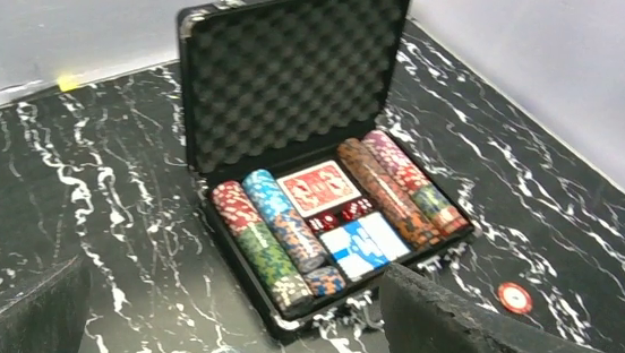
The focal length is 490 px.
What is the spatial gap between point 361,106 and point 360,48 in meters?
0.09

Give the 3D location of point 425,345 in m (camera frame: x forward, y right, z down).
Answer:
(0.116, 0.026, 0.039)

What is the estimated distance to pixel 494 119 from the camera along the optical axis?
0.85 m

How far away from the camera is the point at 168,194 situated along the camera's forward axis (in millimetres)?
613

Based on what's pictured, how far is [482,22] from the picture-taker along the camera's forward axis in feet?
3.13

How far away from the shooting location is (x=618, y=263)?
2.299 feet

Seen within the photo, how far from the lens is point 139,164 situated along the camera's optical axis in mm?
633

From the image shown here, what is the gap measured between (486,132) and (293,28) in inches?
16.09

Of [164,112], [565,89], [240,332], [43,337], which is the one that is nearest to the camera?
[43,337]

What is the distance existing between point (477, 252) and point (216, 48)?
415mm

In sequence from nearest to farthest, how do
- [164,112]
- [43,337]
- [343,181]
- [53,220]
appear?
1. [43,337]
2. [53,220]
3. [343,181]
4. [164,112]

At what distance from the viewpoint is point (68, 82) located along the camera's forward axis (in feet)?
2.31

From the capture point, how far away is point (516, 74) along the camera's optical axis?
3.061 ft

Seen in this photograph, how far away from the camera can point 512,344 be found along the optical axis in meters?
0.09

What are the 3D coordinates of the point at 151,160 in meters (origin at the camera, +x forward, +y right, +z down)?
(0.643, -0.219, -0.023)

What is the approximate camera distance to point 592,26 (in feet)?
2.67

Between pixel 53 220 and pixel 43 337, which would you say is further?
pixel 53 220

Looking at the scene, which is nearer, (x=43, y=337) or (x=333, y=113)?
(x=43, y=337)

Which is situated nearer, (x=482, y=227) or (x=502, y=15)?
(x=482, y=227)

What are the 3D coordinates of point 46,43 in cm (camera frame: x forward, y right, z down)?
(66.0, -37.7, -19.1)

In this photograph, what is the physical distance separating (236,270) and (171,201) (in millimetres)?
128

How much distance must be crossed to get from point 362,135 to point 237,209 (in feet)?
0.76

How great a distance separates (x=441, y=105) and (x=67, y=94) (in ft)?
1.94
